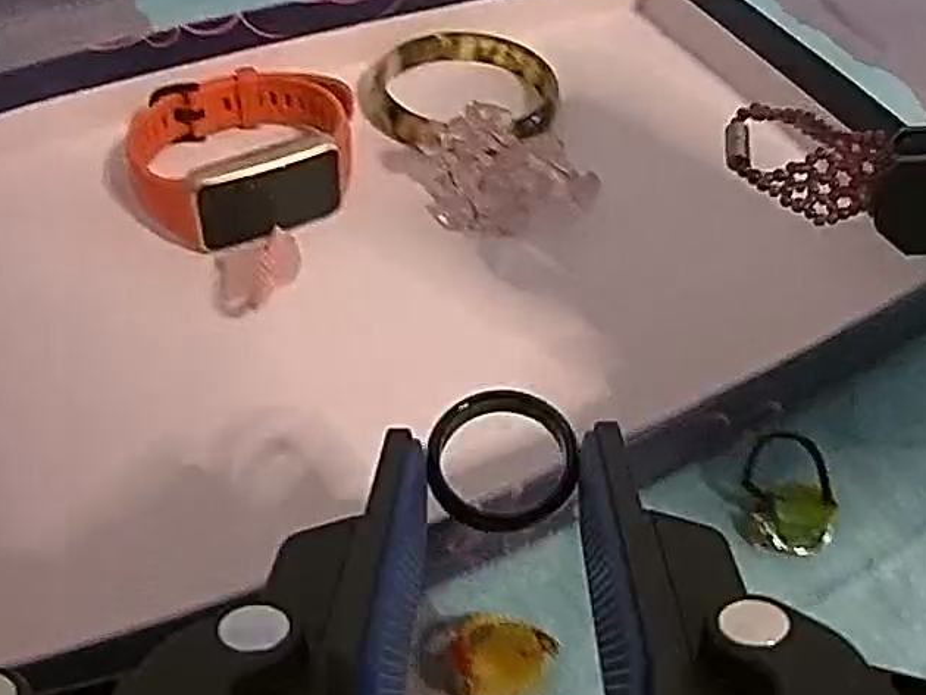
Given a maximum jaw aperture of 3 cm, is the orange watch too wide to be grasped between the jaws? (yes/no)

yes

which way should the orange watch move sideways to be horizontally centered in the image? one word please.

right

